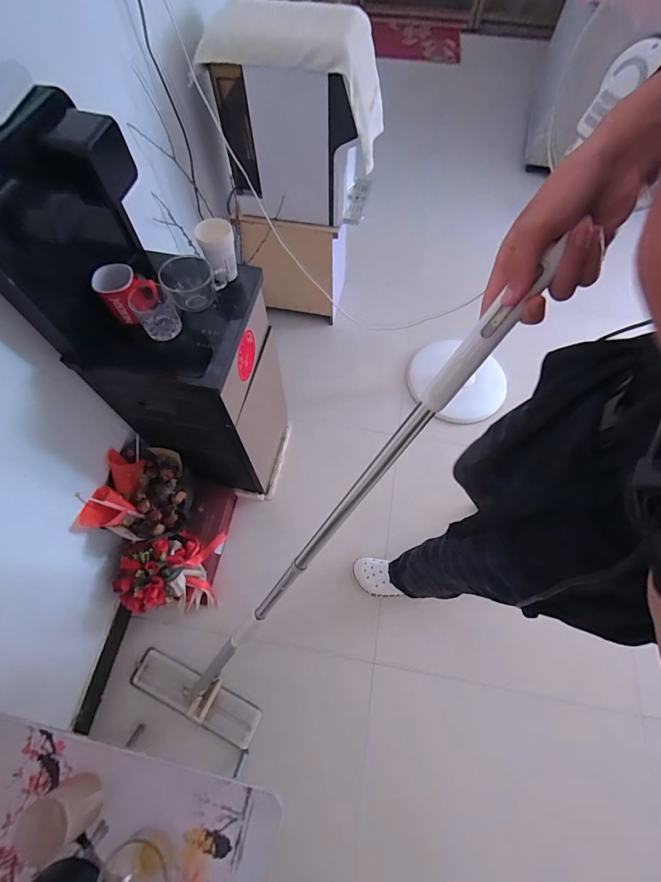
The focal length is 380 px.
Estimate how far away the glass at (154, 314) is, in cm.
73.7
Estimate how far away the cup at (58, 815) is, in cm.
58.7
